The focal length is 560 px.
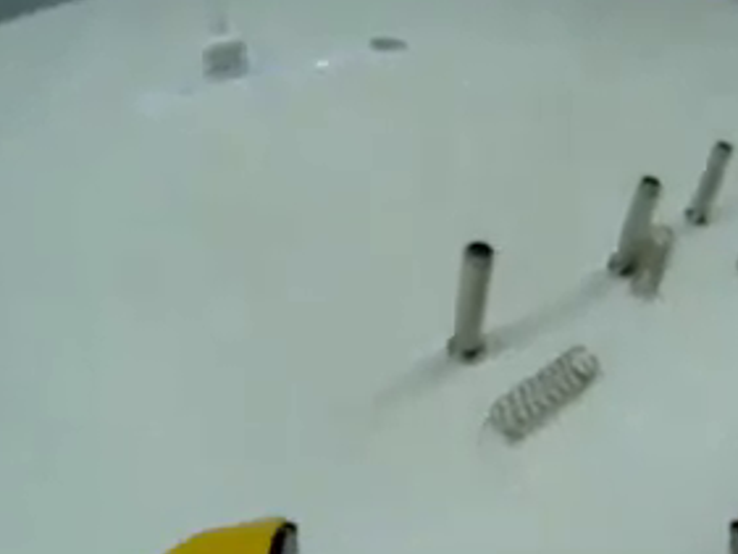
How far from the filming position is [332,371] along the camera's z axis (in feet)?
0.786

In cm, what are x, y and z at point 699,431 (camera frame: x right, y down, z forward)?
(13.8, 6.9, 20.2)

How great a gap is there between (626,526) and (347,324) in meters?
0.149

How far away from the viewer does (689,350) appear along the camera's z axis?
0.236 meters

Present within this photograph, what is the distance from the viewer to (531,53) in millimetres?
532

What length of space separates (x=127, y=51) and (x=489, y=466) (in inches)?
23.21

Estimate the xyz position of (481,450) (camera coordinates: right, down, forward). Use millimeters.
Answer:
(42, 68, 207)

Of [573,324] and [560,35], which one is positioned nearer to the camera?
[573,324]

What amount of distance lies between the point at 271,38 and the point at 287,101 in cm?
17.5

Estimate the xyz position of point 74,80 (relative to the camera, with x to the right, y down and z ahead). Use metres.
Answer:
(-0.326, -0.200, 0.513)

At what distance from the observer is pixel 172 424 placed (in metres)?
0.221

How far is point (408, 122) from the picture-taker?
16.00 inches

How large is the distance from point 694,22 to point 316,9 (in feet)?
1.974

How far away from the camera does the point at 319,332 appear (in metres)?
0.256

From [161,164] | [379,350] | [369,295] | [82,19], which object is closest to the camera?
[379,350]

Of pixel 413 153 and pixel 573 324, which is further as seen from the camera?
pixel 413 153

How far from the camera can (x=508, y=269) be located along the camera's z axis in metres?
0.284

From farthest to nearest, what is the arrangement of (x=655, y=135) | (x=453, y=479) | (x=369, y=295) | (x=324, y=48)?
(x=324, y=48) → (x=655, y=135) → (x=369, y=295) → (x=453, y=479)

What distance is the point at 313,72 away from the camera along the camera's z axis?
1.592 ft

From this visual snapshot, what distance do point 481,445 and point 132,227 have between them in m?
0.239

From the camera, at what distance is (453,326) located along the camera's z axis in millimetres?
256

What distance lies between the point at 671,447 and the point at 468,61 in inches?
16.44

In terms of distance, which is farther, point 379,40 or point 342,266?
point 379,40
